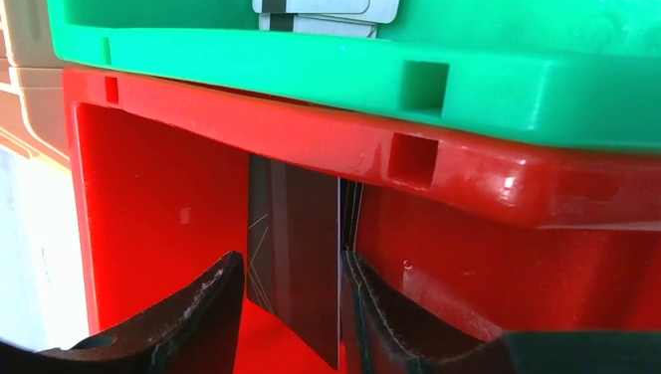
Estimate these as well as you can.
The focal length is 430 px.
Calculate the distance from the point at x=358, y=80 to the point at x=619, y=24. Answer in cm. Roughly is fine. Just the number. 8
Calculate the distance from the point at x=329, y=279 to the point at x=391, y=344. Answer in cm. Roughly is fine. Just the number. 10
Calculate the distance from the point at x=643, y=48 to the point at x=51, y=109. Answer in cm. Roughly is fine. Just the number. 16
